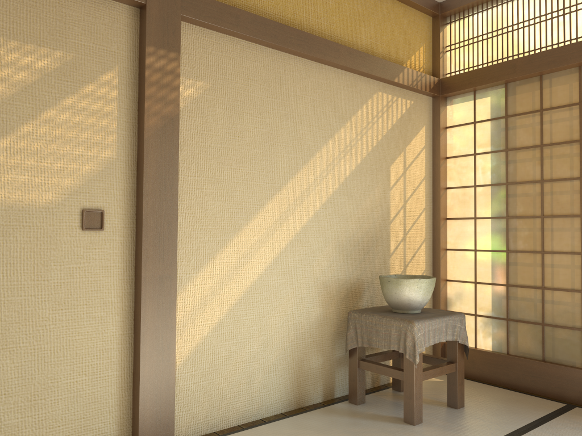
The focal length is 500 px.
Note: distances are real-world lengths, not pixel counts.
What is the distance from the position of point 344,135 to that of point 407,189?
78 centimetres

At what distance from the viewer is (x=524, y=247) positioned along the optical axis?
11.9 feet

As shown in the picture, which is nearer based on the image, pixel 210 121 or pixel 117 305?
pixel 117 305

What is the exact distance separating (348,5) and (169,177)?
1.90 meters

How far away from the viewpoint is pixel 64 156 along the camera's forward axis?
2311 mm

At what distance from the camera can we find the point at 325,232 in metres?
3.34

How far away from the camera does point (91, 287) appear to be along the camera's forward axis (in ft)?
7.80

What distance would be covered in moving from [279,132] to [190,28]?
0.79 metres

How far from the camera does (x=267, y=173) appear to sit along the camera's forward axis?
305 cm

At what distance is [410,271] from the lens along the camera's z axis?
12.8 feet

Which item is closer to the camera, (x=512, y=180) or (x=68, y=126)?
(x=68, y=126)

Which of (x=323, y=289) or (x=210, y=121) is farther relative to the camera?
(x=323, y=289)

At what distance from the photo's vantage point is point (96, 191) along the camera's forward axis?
2.40m

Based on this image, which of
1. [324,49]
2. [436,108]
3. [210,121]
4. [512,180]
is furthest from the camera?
[436,108]

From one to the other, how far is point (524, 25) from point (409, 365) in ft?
8.49

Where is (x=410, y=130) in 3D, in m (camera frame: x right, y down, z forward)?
(0.94, -0.68, 3.95)

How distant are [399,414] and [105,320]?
1799 mm

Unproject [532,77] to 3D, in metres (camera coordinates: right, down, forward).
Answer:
(1.73, -1.01, 3.61)

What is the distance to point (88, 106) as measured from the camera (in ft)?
7.82

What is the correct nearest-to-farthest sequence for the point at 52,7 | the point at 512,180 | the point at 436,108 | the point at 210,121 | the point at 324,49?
the point at 52,7
the point at 210,121
the point at 324,49
the point at 512,180
the point at 436,108

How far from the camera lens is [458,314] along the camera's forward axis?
315cm

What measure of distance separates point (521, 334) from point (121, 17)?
3.29 meters

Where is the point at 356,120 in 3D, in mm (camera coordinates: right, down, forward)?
(459, -688, 3555)
